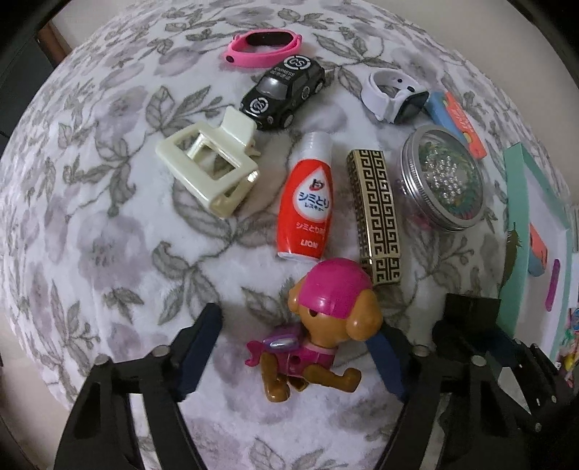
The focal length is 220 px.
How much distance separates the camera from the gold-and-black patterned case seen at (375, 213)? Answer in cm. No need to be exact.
The camera sees the gold-and-black patterned case seen at (375, 213) at a depth of 11 centimetres.
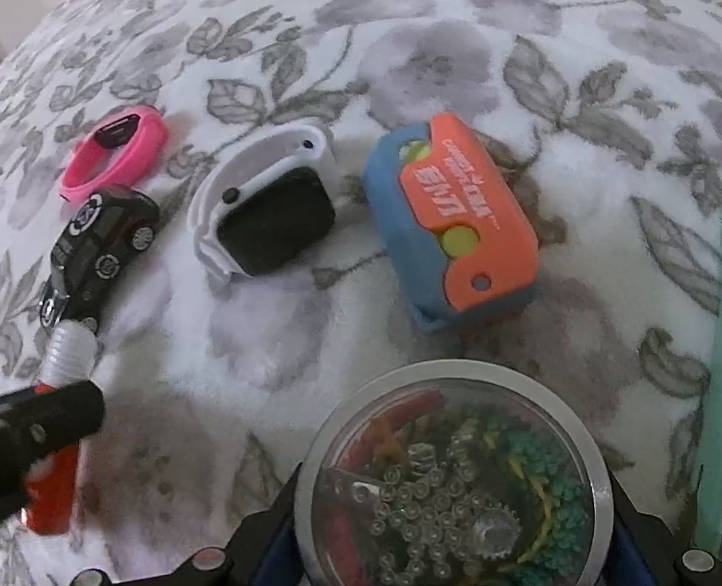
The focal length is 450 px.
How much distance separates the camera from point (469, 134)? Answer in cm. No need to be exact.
The camera sees point (469, 134) at a depth of 14 centimetres.
